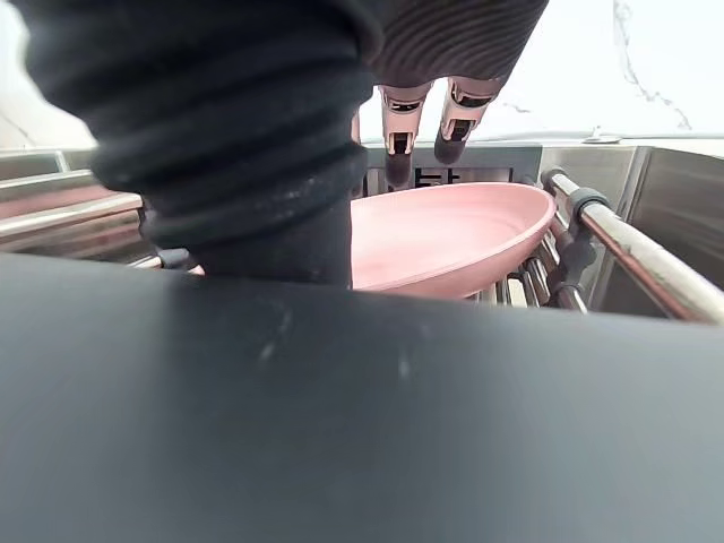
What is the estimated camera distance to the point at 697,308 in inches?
2.53

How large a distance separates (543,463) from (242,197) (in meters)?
0.04

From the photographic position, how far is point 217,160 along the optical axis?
0.04 meters

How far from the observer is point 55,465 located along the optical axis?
0.100 ft

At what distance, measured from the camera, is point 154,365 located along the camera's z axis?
3.8 cm

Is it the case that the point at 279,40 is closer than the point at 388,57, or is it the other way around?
the point at 279,40

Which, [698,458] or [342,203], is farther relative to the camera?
[342,203]

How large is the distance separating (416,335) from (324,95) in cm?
3.1

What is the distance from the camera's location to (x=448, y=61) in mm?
62

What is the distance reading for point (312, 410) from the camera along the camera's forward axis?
34 millimetres

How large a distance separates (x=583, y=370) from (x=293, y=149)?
0.138ft

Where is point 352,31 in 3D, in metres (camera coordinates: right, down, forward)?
(0.000, -0.032, 0.043)

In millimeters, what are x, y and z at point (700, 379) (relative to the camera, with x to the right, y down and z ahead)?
(34, 9, 33)

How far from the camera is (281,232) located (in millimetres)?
48

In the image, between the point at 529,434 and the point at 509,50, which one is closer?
the point at 529,434

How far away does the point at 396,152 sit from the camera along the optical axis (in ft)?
0.72

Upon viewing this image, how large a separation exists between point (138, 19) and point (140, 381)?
4.0cm

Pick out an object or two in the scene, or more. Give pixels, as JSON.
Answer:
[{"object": "bars", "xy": [617, 242]}]
